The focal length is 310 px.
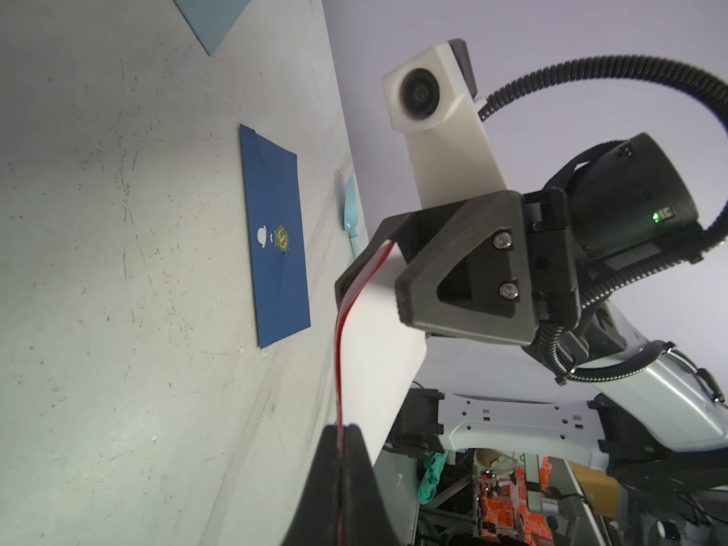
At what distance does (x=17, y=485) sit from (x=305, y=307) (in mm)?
288

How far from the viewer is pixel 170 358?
8.89 inches

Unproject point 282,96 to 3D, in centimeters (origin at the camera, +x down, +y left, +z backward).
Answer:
(-21.6, 10.8, -39.1)

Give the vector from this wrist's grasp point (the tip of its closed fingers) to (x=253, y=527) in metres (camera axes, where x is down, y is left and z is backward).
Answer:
(0.183, 0.102, -0.200)

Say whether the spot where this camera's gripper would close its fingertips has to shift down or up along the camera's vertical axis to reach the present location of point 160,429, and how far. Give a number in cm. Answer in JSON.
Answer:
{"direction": "down", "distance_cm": 5.7}

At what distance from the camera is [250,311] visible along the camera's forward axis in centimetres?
31.1

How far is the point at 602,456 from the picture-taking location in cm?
37.4

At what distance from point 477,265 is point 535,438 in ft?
1.204

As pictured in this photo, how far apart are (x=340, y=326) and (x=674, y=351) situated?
0.342m

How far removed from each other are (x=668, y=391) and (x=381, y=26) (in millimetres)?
645

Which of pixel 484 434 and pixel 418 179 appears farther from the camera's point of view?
pixel 484 434

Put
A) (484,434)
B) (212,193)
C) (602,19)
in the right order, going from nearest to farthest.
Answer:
(212,193), (484,434), (602,19)

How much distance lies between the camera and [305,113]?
1.467 feet

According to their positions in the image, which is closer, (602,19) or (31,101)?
(31,101)

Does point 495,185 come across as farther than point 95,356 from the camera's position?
No

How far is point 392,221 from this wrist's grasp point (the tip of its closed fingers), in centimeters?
10.8

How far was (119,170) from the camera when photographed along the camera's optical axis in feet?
0.649

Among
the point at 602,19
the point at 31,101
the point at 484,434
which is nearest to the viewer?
the point at 31,101

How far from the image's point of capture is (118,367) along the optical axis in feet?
0.627

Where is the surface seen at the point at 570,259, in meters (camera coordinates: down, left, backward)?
(-0.006, -0.098, -0.154)

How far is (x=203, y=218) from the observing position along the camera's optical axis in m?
0.262

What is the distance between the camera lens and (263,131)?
1.151ft

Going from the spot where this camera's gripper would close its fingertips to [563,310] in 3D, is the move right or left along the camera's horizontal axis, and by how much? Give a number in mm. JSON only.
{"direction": "right", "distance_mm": 102}

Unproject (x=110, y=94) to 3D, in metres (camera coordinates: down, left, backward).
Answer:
(-0.114, 0.172, -0.196)

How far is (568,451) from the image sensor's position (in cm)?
39.1

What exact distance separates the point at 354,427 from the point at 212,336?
21.7cm

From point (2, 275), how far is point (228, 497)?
0.234 m
